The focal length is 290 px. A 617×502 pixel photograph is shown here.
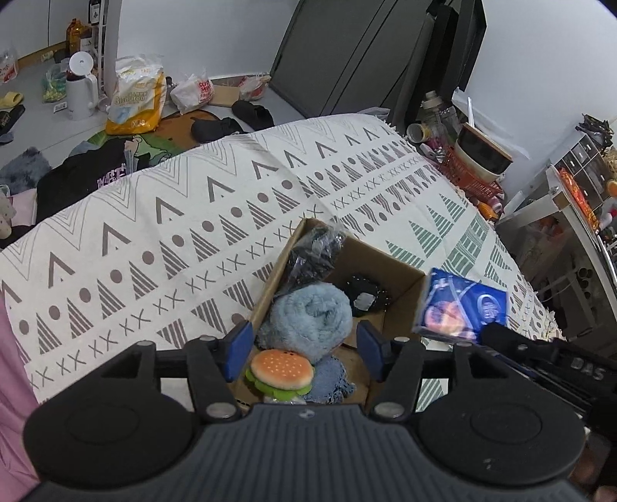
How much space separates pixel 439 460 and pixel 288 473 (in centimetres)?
3.0

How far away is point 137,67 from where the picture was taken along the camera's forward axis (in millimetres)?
761

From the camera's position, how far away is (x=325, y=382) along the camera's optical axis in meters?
0.269

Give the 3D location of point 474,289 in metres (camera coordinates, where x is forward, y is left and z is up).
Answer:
(0.190, -0.128, -0.024)

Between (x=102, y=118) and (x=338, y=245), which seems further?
(x=102, y=118)

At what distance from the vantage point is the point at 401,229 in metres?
0.487

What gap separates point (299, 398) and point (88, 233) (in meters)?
0.313

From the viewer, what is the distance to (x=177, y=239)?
0.331m

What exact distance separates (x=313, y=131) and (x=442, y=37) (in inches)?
19.89

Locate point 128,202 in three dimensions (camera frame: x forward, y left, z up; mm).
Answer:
(324, 234, 74)

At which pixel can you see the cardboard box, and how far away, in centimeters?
(401, 278), 31.9 centimeters

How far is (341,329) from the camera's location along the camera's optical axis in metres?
0.277

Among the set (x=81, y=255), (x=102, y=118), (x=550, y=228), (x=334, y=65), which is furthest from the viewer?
(x=334, y=65)

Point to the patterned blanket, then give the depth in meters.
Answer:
[162,216], 0.335 meters

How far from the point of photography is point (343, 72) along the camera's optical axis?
1.181 metres

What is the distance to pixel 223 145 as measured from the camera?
17.50 inches

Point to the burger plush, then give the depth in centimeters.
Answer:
[282, 369], 24.4 centimeters

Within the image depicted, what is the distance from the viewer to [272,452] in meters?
0.047

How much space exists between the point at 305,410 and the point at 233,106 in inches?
56.38

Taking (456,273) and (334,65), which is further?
(334,65)

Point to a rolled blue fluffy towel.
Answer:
[312,321]
